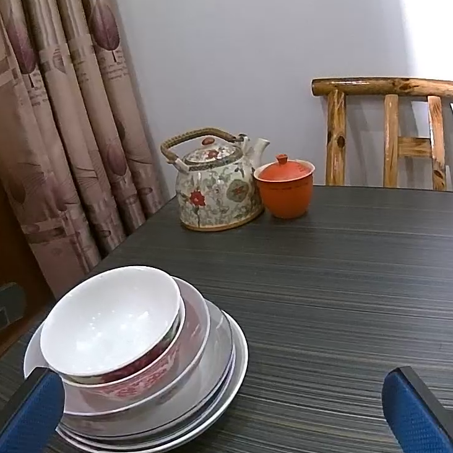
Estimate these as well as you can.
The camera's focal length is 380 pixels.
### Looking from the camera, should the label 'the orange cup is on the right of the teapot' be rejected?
no

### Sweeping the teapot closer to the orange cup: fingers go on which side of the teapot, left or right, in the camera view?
left

